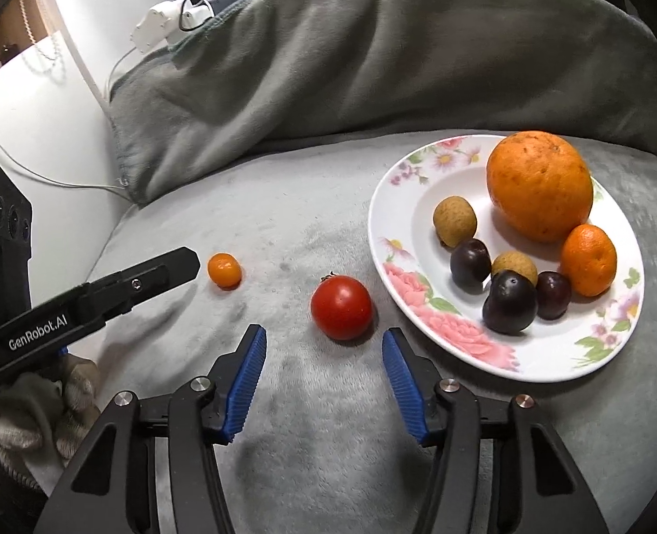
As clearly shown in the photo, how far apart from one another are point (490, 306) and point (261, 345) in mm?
98

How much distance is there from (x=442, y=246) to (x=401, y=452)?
0.115 meters

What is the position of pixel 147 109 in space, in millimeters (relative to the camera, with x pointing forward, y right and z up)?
(262, -246, 215)

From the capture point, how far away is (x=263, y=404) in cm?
12.7

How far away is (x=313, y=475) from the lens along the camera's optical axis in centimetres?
9.7

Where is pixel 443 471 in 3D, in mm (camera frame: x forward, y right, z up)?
(44, 27, -46)

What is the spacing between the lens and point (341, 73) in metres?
0.212

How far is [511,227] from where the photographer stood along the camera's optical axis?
0.479ft

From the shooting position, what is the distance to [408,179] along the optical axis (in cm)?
16.6

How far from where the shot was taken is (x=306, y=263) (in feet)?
0.592

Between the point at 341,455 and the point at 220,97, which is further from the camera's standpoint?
the point at 220,97

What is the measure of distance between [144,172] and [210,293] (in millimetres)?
258

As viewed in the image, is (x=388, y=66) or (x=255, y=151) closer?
(x=388, y=66)

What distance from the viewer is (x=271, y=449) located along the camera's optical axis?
0.360 ft

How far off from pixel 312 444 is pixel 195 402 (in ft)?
0.229

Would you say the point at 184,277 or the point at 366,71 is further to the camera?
the point at 366,71

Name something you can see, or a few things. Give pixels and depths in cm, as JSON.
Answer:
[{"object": "red tomato", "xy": [341, 307], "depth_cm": 12.7}, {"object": "floral plate", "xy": [412, 307], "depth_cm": 10.7}]

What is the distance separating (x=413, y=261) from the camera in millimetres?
134
